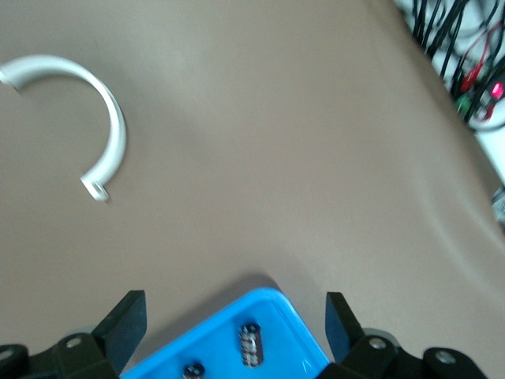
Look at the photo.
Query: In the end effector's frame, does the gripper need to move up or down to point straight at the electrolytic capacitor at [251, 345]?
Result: Move down.
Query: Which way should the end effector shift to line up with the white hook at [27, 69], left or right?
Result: Left!
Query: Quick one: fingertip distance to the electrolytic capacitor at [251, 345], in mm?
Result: 234 mm, roughly.
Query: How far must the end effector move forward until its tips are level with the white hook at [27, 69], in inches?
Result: That'd be 8.5 in.
